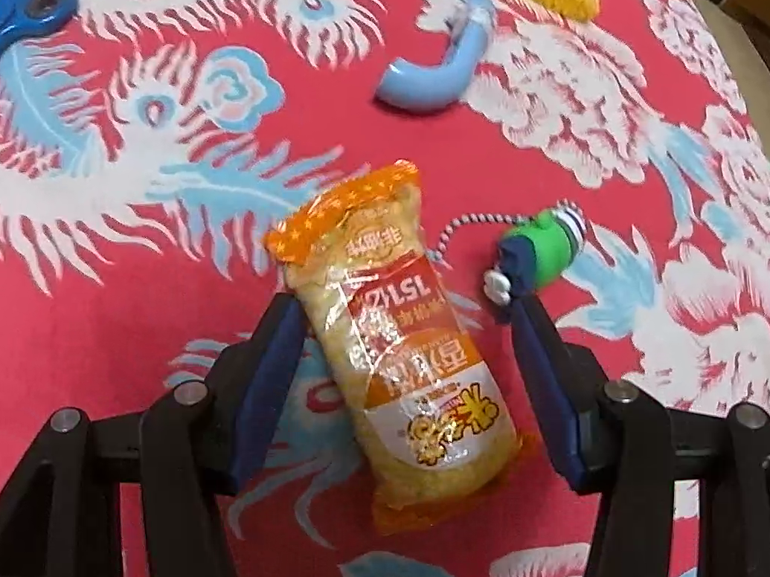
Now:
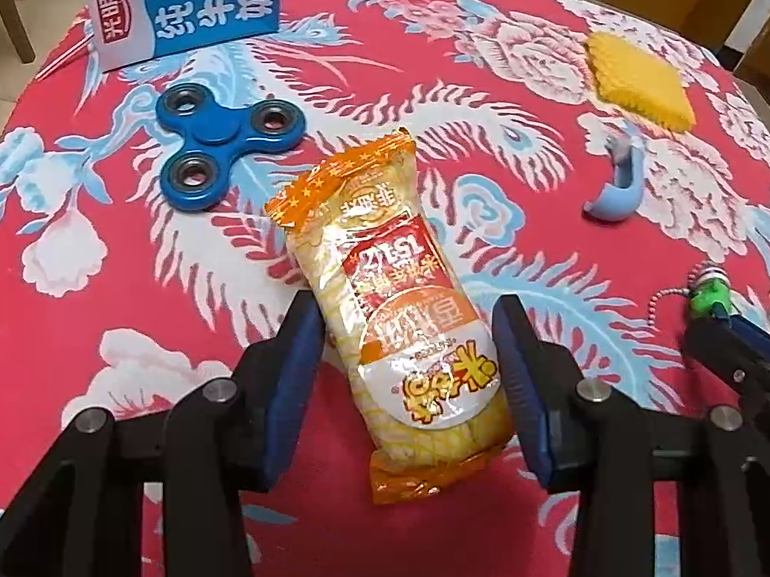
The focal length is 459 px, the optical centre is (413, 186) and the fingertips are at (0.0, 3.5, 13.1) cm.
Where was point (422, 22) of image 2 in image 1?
out of view
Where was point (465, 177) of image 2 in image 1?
[224, 50]
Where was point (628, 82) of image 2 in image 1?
out of view
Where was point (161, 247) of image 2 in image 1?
out of view
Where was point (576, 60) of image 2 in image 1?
out of view
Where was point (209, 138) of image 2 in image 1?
out of view
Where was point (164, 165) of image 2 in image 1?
out of view
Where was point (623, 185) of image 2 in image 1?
[442, 65]
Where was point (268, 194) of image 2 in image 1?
[21, 78]
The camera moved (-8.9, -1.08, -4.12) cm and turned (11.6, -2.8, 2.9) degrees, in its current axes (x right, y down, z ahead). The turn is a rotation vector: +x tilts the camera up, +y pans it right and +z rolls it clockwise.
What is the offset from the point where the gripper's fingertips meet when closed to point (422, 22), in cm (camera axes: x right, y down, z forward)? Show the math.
Match in image 1: out of view, so can't triangulate
Depth ≈ 28.9 cm
Right of the camera ≈ 0.6 cm
Down from the camera ≈ -10.8 cm
From the fingertips = (right, down, depth) - fingertips = (0.6, -10.8, 28.9) - (0.0, 3.5, 13.1) = (0.6, -14.3, 15.8) cm
Between the fingers? no
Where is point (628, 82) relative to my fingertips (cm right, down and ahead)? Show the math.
Match in image 1: out of view, so can't triangulate
Depth ≈ 27.9 cm
Right of the camera ≈ 14.5 cm
Down from the camera ≈ -7.0 cm
From the fingertips = (right, down, depth) - fingertips = (14.5, -7.0, 27.9) - (0.0, 3.5, 13.1) = (14.5, -10.5, 14.8) cm
Between the fingers? no
